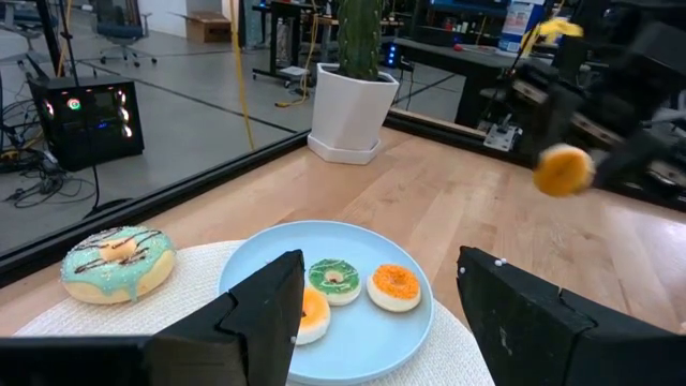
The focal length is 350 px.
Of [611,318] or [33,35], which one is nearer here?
[611,318]

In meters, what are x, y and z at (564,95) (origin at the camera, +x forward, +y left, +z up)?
(0.315, -0.200, 0.092)

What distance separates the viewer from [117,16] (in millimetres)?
4039

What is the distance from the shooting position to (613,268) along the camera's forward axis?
0.418m

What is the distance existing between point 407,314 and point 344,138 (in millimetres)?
326

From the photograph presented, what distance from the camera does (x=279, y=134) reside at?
288.7 cm

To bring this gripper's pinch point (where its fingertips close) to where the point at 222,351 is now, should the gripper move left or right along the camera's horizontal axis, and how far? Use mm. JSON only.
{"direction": "left", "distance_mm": 29}

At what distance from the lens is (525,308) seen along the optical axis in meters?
0.071

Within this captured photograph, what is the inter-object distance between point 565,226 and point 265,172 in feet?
1.457

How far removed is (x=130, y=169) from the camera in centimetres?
209.3

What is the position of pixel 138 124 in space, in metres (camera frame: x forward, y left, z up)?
(2.273, 1.366, 0.472)

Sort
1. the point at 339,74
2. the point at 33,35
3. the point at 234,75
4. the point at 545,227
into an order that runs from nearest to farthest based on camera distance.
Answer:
the point at 545,227 → the point at 339,74 → the point at 33,35 → the point at 234,75

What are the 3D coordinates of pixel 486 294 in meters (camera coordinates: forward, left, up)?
(0.087, -0.035, -0.024)

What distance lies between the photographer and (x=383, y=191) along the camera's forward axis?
1.701 feet

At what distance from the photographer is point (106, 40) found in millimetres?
4243

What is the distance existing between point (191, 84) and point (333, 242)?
13.579 ft

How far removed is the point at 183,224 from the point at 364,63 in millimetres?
353

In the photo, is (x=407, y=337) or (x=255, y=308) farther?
(x=407, y=337)

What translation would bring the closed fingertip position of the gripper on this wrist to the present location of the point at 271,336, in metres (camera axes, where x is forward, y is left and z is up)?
(-0.036, 0.026, -0.011)

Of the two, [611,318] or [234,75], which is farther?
[234,75]

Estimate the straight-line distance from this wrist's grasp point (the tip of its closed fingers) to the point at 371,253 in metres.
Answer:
0.267

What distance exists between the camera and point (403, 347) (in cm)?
27.5

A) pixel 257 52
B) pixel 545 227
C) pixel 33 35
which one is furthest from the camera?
pixel 257 52

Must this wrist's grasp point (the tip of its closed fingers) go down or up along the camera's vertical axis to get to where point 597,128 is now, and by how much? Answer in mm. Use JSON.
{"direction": "up", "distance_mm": 83}

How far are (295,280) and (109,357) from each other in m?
0.057

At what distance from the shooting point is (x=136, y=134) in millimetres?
2277

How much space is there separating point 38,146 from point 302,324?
2.712 metres
